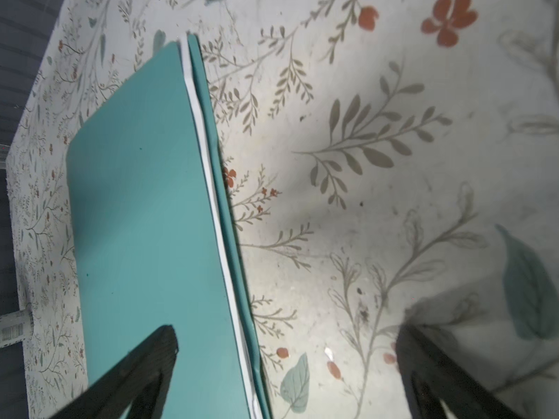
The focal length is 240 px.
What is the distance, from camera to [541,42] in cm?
6.9

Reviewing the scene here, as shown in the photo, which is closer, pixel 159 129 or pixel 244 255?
pixel 244 255

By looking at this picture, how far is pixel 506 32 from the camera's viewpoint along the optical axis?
0.241 feet

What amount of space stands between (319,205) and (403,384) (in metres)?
0.08

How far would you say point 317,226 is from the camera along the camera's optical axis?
0.12m

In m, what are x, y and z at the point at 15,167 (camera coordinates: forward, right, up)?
(0.561, -0.607, 0.091)

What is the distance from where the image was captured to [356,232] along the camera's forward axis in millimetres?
105

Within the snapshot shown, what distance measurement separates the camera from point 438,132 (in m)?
0.09

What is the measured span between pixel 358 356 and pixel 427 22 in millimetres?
132

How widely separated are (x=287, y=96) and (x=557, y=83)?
100mm

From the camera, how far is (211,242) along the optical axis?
157mm

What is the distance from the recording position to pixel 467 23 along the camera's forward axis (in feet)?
0.26

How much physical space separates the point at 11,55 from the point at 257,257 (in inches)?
24.35

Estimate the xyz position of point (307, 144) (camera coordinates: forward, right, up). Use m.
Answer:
(0.118, 0.014, 0.031)

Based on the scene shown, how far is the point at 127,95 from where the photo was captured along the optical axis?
210mm

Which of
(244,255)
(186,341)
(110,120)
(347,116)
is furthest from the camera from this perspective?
(110,120)

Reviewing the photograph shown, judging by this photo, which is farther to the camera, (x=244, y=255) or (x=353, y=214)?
(x=244, y=255)

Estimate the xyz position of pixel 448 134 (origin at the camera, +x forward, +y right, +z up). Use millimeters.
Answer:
(84, 62, 26)

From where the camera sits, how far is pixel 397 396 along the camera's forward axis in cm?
9.8

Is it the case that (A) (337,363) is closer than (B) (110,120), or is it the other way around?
(A) (337,363)

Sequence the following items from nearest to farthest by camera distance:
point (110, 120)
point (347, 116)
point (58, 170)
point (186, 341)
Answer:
point (347, 116), point (186, 341), point (110, 120), point (58, 170)

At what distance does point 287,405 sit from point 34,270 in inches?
23.69

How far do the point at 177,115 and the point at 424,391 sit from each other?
0.639ft
